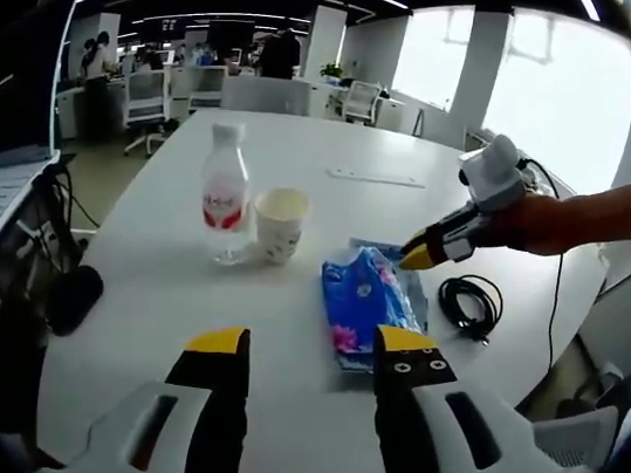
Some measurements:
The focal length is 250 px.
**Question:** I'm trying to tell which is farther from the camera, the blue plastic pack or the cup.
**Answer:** Probably the cup.

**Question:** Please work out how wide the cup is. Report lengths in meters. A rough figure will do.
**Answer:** I'd put it at 0.05m.

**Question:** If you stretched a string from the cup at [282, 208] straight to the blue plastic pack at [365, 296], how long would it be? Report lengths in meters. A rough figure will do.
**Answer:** ~0.15m

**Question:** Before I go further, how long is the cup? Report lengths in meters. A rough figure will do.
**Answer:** Approximately 0.10m.

